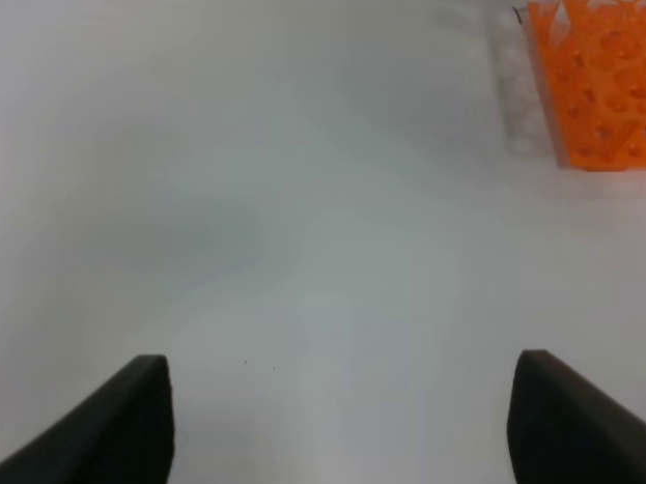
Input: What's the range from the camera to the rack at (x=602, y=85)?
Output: Around 35.4 centimetres.
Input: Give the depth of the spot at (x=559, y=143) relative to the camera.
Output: Around 37.3 centimetres.
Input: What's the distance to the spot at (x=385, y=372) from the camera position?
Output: Around 29.3 centimetres.
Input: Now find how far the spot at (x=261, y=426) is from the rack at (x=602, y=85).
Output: Around 25.9 centimetres.
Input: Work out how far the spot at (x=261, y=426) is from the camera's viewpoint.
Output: Around 27.7 centimetres.
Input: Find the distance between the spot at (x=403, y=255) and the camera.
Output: Around 32.6 centimetres.
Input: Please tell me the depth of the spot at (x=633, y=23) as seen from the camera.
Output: Around 38.0 centimetres.
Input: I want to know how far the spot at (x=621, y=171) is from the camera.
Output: Around 36.5 centimetres.
